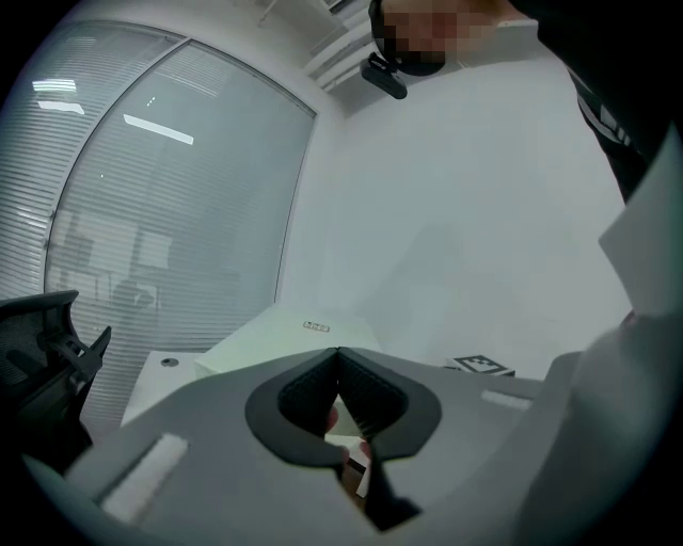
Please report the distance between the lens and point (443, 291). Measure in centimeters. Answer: Point (443, 291) sits about 55.6 cm away.
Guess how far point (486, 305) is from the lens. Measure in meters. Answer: Roughly 0.450 m.
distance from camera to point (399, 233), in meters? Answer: It's 0.698 m away.
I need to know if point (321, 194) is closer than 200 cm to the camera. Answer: Yes.
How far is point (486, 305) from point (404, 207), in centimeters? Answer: Around 53.2 cm, point to point.
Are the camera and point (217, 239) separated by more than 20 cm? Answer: Yes.
